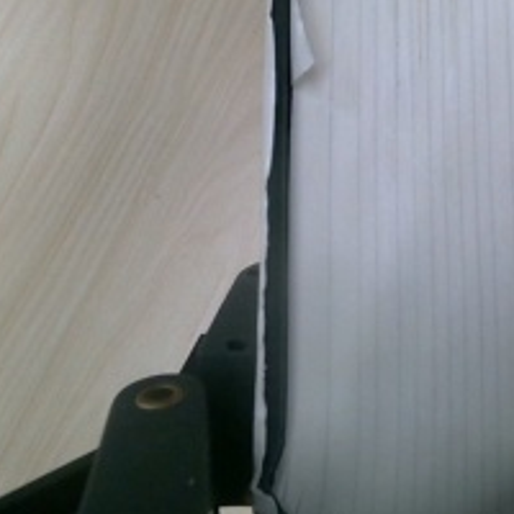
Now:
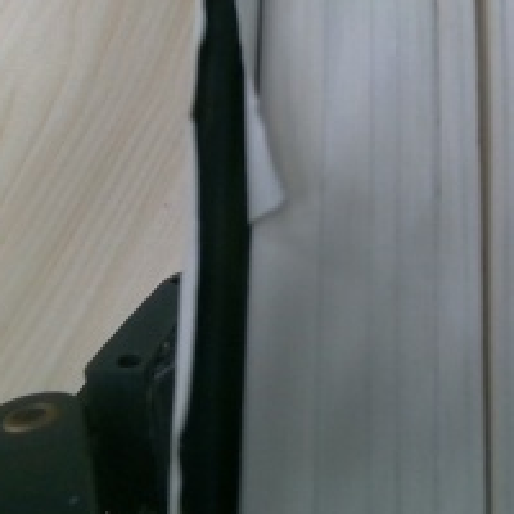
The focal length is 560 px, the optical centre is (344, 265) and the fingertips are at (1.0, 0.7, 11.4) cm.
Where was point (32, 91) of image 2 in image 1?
[34, 97]
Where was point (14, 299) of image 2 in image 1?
[20, 283]
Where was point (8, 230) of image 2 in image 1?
[14, 222]
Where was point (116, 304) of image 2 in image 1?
[114, 285]
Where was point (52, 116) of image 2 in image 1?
[52, 120]
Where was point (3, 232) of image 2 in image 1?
[9, 224]
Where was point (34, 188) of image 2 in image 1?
[37, 184]
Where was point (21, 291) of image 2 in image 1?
[27, 276]
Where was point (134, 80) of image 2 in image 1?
[127, 86]
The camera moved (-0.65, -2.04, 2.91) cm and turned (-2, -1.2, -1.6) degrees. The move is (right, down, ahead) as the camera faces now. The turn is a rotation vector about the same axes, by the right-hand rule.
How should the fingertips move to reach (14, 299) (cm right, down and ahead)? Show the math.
Match in image 1: (20, 283)
Lens distortion: small
With the camera's turn undone = (20, 283) rotated by (2, 1.2, 1.6) degrees = (35, 255)
Shift in y = 255 - 299 = -44 px
Pixels from centre = 255 - 265 = -10 px
Depth = (focal length * move down - pixels from centre * move ahead) / shift = (560 * (-2.04) - (-10) * 2.91) / (-44) = (-1142.4 - (-29.1)) / (-44) = -1113.3 / (-44) = 25.3 cm
Right of the camera: about -15.1 cm
Down from the camera: about 1.6 cm
From the fingertips = (right, down, depth) - fingertips = (-15.1, 1.6, 25.3) - (1.0, 0.7, 11.4) = (-16.1, 0.9, 13.9) cm
Would the fingertips close on that exact spot? no
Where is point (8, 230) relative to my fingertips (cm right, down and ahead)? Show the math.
Match in image 1: (14, 222)
Lens distortion: small
With the camera's turn undone = (14, 222) rotated by (2, 1.2, 1.6) degrees = (30, 194)
Shift in y = 194 - 230 = -36 px
Pixels from centre = 194 - 265 = -71 px
Depth = (focal length * move down - pixels from centre * move ahead) / shift = (560 * (-2.04) - (-71) * 2.91) / (-36) = (-1142.4 - (-206.61)) / (-36) = -935.79 / (-36) = 26.0 cm
Right of the camera: about -15.8 cm
Down from the camera: about -1.6 cm
From the fingertips = (right, down, depth) - fingertips = (-15.8, -1.6, 26.0) - (1.0, 0.7, 11.4) = (-16.8, -2.3, 14.6) cm
Would the fingertips close on that exact spot? no
